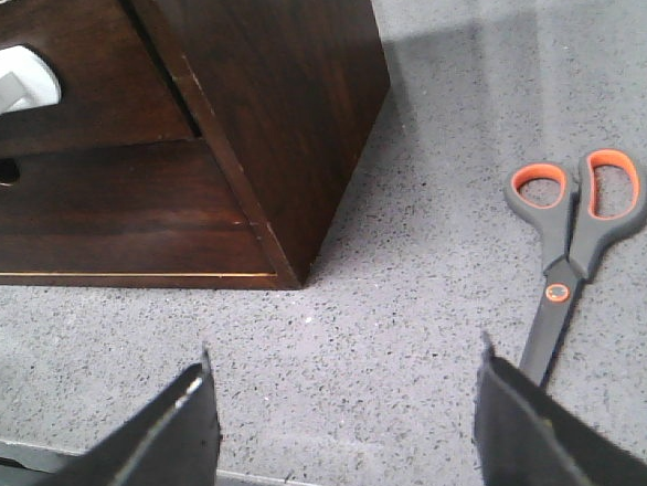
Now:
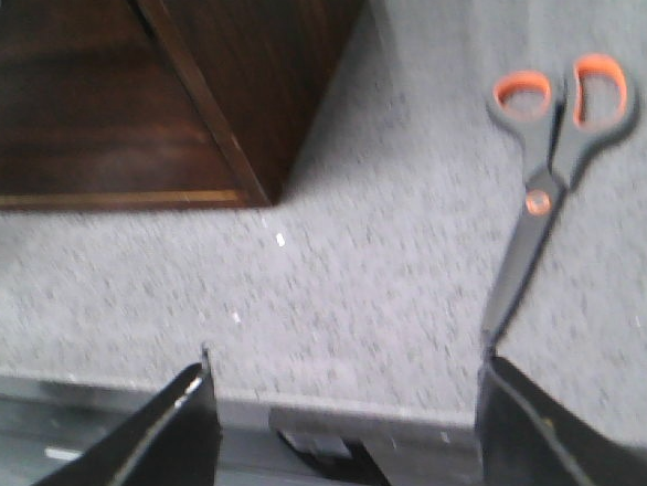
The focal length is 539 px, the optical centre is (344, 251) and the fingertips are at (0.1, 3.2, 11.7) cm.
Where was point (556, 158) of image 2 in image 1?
[573, 248]
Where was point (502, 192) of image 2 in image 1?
[522, 280]
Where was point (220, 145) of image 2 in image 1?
[253, 226]
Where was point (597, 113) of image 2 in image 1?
[612, 205]
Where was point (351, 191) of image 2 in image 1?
[376, 274]
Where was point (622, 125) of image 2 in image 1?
[635, 218]
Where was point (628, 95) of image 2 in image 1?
[641, 188]
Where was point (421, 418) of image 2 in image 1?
out of view
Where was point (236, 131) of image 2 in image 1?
[269, 216]
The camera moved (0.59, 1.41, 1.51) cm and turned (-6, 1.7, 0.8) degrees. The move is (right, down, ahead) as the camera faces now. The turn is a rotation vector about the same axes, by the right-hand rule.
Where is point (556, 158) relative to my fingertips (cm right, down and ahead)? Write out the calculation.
Match in image 1: (573, 248)
Lens distortion: small
Corrected for the turn = (573, 248) rotated by (6, -1.7, -0.8) degrees = (555, 189)
Disparity in y = 189 - 158 = 31 px
Pixels from centre = 189 - 251 = -62 px
Depth = (focal length * move down - pixels from centre * move ahead) / disparity = (539 * 1.41 - (-62) * 1.51) / 31 = (759.99 - (-93.62)) / 31 = 853.61 / 31 = 27.5 cm
Right of the camera = (x - centre x) * depth / focal length = (556 - 344) * 27.5 / 539 = 10.8 cm
Down from the camera = (y - centre y) * depth / focal length = (158 - 251) * 27.5 / 539 = -4.7 cm
From the fingertips = (right, down, depth) - fingertips = (10.8, -4.7, 27.5) - (0.1, 3.2, 11.7) = (10.7, -7.9, 15.8) cm
Is that point where the fingertips would close? no
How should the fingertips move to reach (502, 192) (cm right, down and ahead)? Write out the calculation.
Match in image 1: (522, 280)
Lens distortion: small
Corrected for the turn = (522, 280) rotated by (6, -1.7, -0.8) degrees = (504, 221)
Disparity in y = 221 - 192 = 29 px
Pixels from centre = 221 - 251 = -30 px
Depth = (focal length * move down - pixels from centre * move ahead) / disparity = (539 * 1.41 - (-30) * 1.51) / 29 = (759.99 - (-45.3)) / 29 = 805.29 / 29 = 27.8 cm
Right of the camera = (x - centre x) * depth / focal length = (502 - 344) * 27.8 / 539 = 8.1 cm
Down from the camera = (y - centre y) * depth / focal length = (192 - 251) * 27.8 / 539 = -3.0 cm
From the fingertips = (right, down, depth) - fingertips = (8.1, -3.0, 27.8) - (0.1, 3.2, 11.7) = (8.0, -6.2, 16.1) cm
Is that point where the fingertips would close? no
